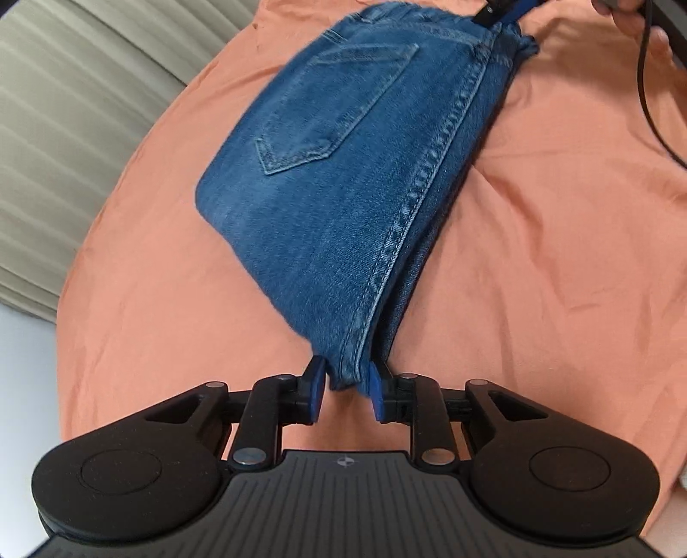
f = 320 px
Need depth of pixel 372,77 from the camera. Measure in m.
0.225
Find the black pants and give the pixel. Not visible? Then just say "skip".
skip
Camera-to-pants near 344,180 range, in m? Not visible? Then just say "skip".
0.208
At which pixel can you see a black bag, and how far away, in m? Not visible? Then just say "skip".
skip
